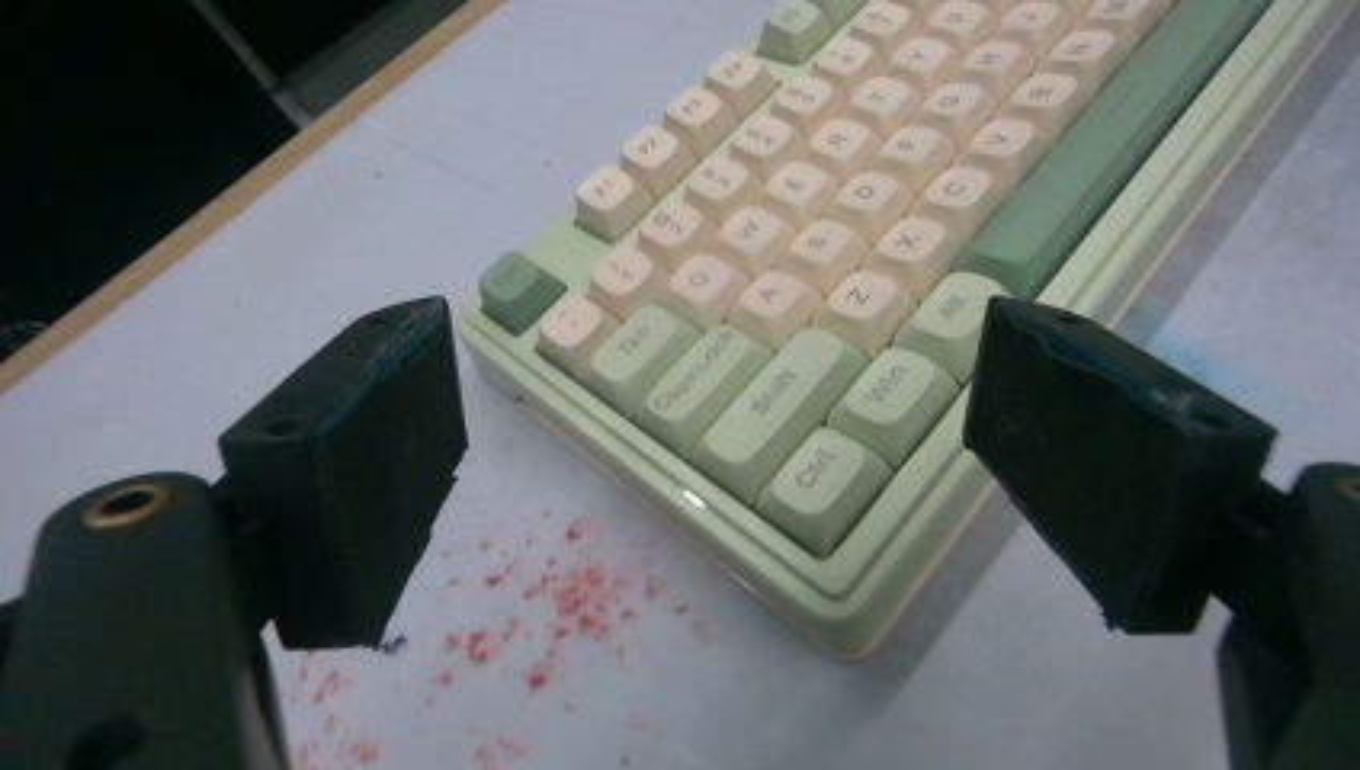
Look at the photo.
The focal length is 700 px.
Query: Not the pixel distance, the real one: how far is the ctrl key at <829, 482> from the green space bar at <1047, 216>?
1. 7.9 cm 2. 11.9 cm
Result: 1.
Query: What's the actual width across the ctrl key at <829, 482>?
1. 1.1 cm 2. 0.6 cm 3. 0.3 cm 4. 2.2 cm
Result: 4.
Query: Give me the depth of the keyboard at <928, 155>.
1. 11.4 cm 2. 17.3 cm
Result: 2.
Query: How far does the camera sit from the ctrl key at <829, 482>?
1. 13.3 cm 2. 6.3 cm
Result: 1.
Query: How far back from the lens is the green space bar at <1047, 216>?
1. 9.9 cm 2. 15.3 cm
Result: 2.
